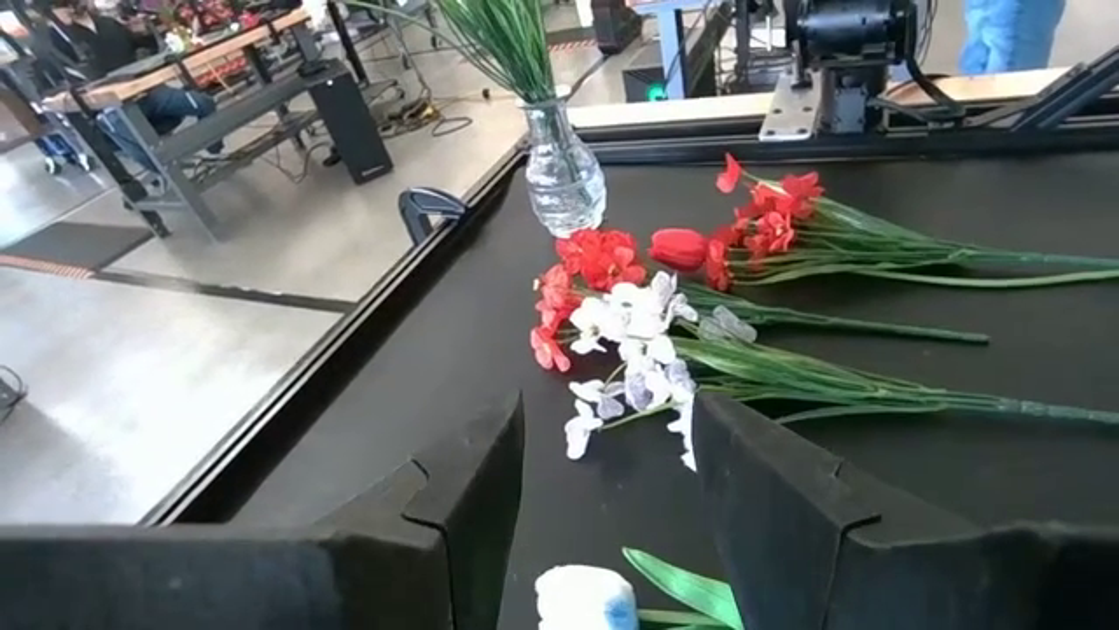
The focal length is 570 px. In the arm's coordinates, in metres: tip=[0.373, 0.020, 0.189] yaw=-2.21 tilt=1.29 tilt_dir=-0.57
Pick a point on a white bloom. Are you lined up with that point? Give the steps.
White bloom: at (584, 595)
Going straight down, the gripper lands: below the picture
Gap right in the picture ≈ -0.039 m
Gap up in the picture ≈ 0.047 m
Picture right, in the arm's axes = (cos(yaw), sin(yaw)) = (cos(-2.21), sin(-2.21)) = (-0.597, -0.803)
Picture up, in the arm's axes = (-sin(yaw), cos(yaw)) = (0.803, -0.597)
Move = gap right * picture right + gap up * picture up = -0.039 * (-0.597, -0.803) + 0.047 * (0.803, -0.597) = (0.061, 0.003) m
Target = tip + move = (0.373, 0.020) + (0.061, 0.003) = (0.434, 0.023) m
Distance to move = sqrt(0.061^2 + 0.003^2) = 0.061 m
Lined up (within 0.02 m)? 0.061 >= 0.02, so no
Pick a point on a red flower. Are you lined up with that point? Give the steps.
Red flower: at (677, 251)
Going straight down, the gripper lands: below the picture
Gap right in the picture ≈ 0.043 m
Gap up in the picture ≈ 0.306 m
Picture right, in the arm's axes = (cos(yaw), sin(yaw)) = (cos(-2.21), sin(-2.21)) = (-0.597, -0.803)
Picture up, in the arm's axes = (-sin(yaw), cos(yaw)) = (0.803, -0.597)
Move = gap right * picture right + gap up * picture up = 0.043 * (-0.597, -0.803) + 0.306 * (0.803, -0.597) = (0.220, -0.217) m
Target = tip + move = (0.373, 0.020) + (0.220, -0.217) = (0.593, -0.197) m
Distance to move = sqrt(0.220^2 + (-0.217)^2) = 0.309 m
Lined up (within 0.02 m)? 0.309 >= 0.02, so no
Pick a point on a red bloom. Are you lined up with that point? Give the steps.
Red bloom: at (542, 338)
Going straight down, the gripper lands: below the picture
Gap right in the picture ≈ -0.064 m
Gap up in the picture ≈ 0.237 m
Picture right, in the arm's axes = (cos(yaw), sin(yaw)) = (cos(-2.21), sin(-2.21)) = (-0.597, -0.803)
Picture up, in the arm's axes = (-sin(yaw), cos(yaw)) = (0.803, -0.597)
Move = gap right * picture right + gap up * picture up = -0.064 * (-0.597, -0.803) + 0.237 * (0.803, -0.597) = (0.229, -0.090) m
Target = tip + move = (0.373, 0.020) + (0.229, -0.090) = (0.602, -0.070) m
Distance to move = sqrt(0.229^2 + (-0.090)^2) = 0.246 m
Lined up (within 0.02 m)? 0.246 >= 0.02, so no
